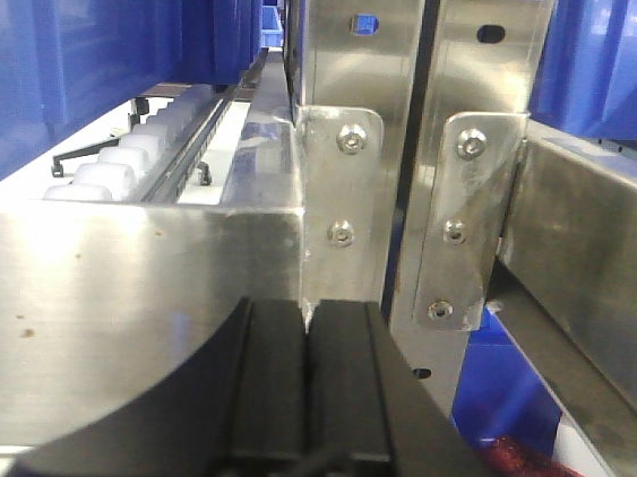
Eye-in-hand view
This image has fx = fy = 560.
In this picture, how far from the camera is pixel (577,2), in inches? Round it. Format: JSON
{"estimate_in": 17}
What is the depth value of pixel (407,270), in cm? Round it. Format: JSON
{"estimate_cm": 30}
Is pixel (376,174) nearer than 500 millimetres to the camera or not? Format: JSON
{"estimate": true}
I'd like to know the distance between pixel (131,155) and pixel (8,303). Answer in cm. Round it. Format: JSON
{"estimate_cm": 14}
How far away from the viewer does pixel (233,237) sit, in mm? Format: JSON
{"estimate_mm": 120}
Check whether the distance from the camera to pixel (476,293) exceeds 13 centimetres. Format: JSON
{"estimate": true}
